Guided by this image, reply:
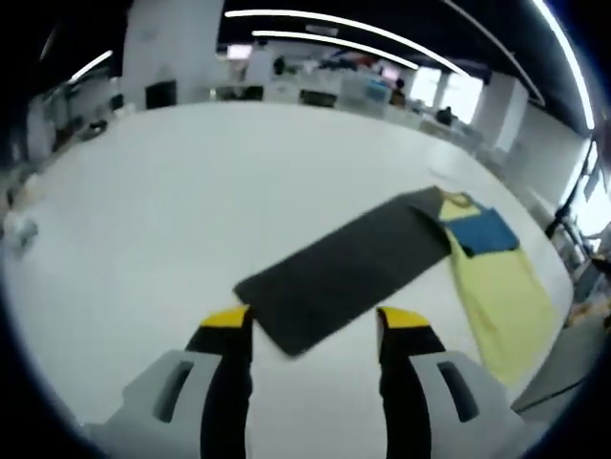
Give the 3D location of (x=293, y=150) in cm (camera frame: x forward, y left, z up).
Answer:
(42.6, 4.2, 16.1)

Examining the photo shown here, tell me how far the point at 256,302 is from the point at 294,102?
89.87 inches

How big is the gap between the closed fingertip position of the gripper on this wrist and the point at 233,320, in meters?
0.053

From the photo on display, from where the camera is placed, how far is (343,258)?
0.227m

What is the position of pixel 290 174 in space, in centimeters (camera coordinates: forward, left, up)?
(34.7, 3.8, 8.6)

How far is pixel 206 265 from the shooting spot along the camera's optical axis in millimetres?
189

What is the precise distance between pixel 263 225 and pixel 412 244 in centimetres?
20.7

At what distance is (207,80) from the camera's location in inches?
65.69

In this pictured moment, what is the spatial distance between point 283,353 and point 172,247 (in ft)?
0.552

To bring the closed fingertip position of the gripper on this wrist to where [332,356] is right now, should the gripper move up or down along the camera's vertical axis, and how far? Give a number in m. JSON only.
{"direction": "down", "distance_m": 0.061}

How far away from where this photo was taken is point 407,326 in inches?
2.87

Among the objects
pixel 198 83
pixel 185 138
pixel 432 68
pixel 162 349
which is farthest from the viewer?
pixel 432 68

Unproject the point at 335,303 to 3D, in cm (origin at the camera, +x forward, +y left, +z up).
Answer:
(18.4, -2.2, -7.7)

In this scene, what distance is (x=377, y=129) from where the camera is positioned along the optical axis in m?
0.745

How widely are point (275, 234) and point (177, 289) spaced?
13.0 cm

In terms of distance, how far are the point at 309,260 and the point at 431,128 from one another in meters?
2.793

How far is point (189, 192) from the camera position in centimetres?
26.8

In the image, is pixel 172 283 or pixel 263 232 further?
pixel 263 232

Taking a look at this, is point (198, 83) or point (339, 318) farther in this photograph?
point (198, 83)

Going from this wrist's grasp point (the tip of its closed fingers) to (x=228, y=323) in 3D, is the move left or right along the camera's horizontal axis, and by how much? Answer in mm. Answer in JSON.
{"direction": "left", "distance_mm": 38}

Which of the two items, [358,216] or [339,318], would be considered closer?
[339,318]

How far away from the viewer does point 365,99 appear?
5.361 feet

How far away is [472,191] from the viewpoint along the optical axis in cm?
49.3

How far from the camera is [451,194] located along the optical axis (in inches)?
16.36

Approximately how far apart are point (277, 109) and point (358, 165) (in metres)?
0.523

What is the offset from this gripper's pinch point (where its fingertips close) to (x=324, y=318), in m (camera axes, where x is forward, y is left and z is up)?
(0.046, -0.013, -0.036)

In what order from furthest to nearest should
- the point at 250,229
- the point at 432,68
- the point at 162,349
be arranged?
the point at 432,68 → the point at 250,229 → the point at 162,349
